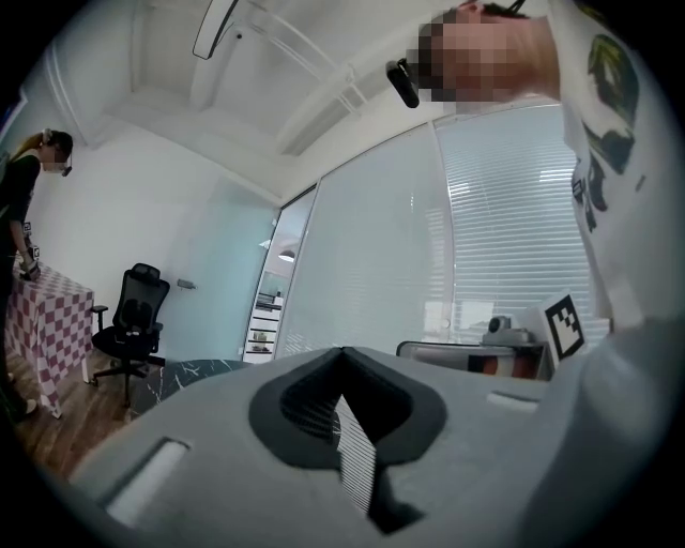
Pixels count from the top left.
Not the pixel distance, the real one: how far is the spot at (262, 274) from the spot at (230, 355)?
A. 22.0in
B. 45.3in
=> B
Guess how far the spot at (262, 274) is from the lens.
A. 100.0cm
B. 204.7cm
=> B
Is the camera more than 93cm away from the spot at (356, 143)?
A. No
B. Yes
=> B
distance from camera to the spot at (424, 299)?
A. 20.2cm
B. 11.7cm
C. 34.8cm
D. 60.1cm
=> D
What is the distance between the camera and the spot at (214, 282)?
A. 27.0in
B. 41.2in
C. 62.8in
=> C
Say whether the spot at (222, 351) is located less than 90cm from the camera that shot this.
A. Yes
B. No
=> B
